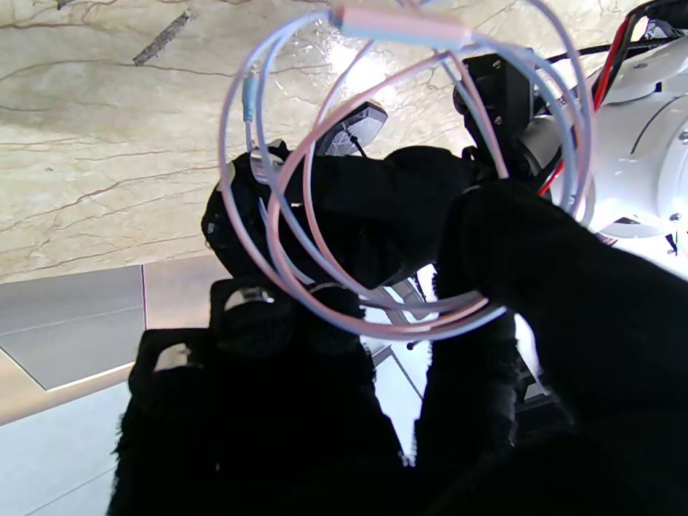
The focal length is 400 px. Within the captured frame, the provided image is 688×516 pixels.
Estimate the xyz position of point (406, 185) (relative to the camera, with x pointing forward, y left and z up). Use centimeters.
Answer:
(18.5, -2.9, 3.4)

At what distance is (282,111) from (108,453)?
40.7 centimetres

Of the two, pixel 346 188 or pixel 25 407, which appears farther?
pixel 25 407

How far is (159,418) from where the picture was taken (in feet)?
0.267

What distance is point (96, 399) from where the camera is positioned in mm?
446

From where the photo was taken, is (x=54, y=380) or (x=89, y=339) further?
(x=89, y=339)

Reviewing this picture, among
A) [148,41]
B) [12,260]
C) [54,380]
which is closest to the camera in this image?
[148,41]

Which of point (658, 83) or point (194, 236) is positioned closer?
point (658, 83)

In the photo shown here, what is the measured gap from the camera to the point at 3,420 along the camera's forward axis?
14.82 inches

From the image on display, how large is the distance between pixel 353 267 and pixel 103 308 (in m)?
0.441

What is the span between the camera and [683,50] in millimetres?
212

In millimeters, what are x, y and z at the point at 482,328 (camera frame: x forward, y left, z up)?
(106, -37, -19)

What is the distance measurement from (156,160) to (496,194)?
1.102 feet

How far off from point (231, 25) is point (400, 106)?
10.50 inches

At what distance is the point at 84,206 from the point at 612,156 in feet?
1.317

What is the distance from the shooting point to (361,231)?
0.614 feet

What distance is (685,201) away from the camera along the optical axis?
214mm

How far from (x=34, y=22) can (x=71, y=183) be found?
145 mm

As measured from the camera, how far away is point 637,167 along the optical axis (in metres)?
0.211

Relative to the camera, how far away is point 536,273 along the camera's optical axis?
7.1 centimetres

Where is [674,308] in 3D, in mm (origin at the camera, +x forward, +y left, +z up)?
(54, -45, -7)

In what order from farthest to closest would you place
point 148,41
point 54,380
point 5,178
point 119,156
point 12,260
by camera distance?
point 54,380, point 12,260, point 119,156, point 5,178, point 148,41

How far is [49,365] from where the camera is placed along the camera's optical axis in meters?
0.427
